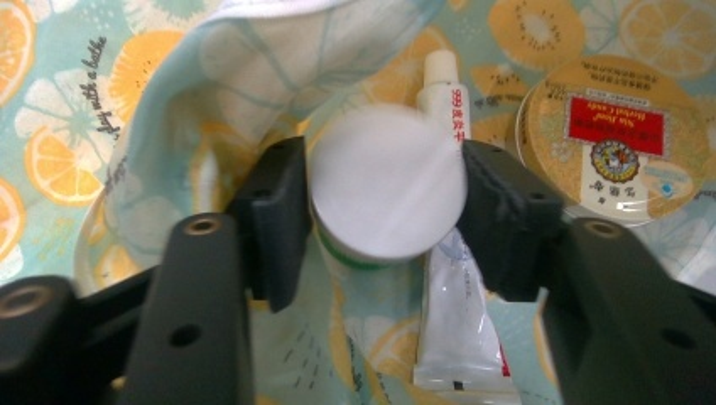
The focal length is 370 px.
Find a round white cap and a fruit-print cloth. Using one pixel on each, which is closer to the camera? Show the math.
Round white cap: at (385, 166), depth ≈ 8.1 cm
Fruit-print cloth: at (98, 37), depth ≈ 14.6 cm
Compare the depths: 8.1 < 14.6
Answer: round white cap
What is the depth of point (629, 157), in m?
0.139
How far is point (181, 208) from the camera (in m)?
0.074
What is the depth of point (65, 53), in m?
0.145
